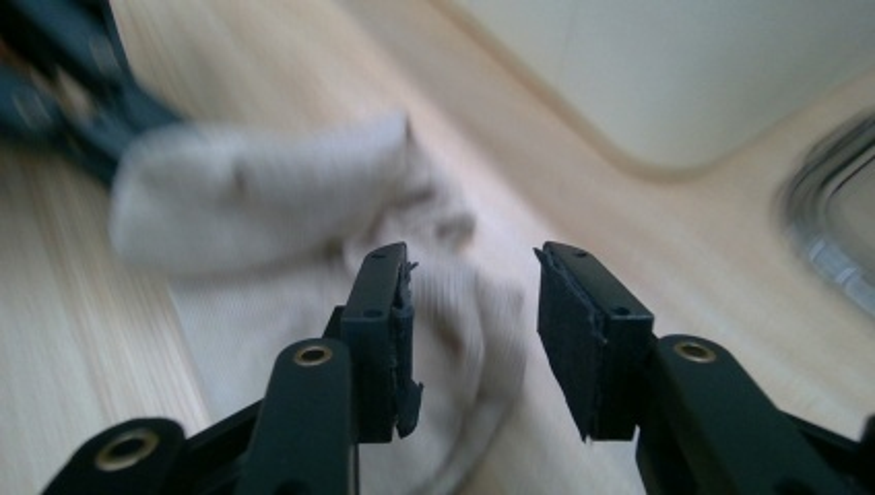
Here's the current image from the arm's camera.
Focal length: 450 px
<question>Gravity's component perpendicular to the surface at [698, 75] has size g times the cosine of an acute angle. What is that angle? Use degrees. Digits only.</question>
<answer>83</answer>
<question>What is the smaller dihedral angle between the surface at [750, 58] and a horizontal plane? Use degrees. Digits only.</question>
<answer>83</answer>
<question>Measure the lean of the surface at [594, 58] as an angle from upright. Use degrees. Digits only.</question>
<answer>6</answer>
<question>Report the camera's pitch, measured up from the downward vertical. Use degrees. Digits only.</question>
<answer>31</answer>
